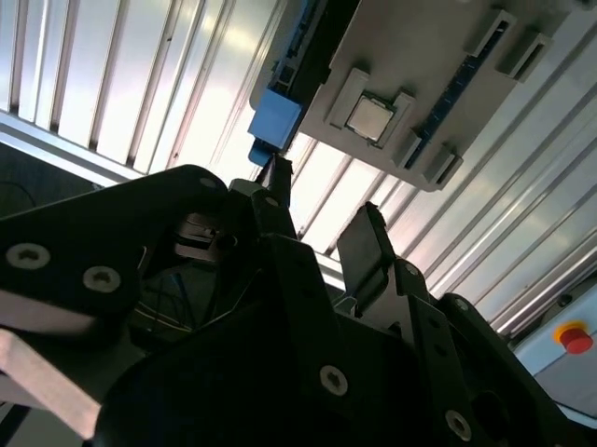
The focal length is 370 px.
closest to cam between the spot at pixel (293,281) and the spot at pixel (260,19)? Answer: the spot at pixel (293,281)
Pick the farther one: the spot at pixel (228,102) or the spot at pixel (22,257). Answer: the spot at pixel (228,102)
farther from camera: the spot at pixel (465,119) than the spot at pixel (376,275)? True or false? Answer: true
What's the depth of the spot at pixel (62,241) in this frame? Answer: 72 mm
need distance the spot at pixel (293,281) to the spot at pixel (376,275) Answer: 51 mm
